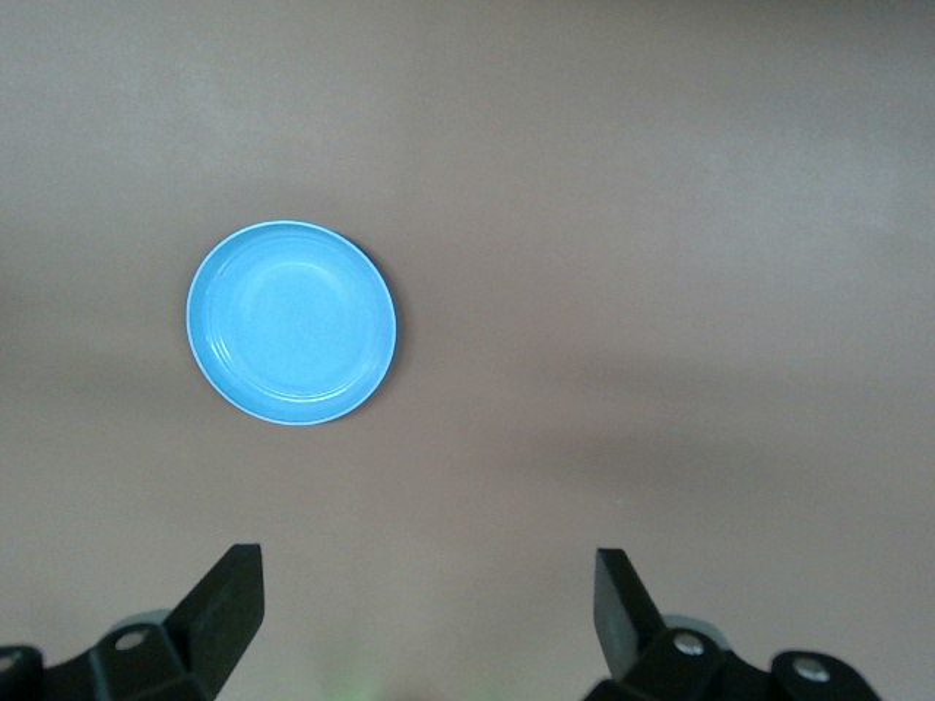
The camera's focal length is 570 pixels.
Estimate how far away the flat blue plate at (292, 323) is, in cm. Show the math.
Real size: about 20.1 cm
Opposite edges: (191, 283), (390, 362)
Apparent size = sqrt((390 - 191)^2 + (362 - 283)^2) = 214 px
Depth = focal length * real size / apparent size = 570 * 20.1 / 214 = 53.5 cm
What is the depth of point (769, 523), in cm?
62.1
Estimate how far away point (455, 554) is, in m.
0.62
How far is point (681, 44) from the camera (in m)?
0.52
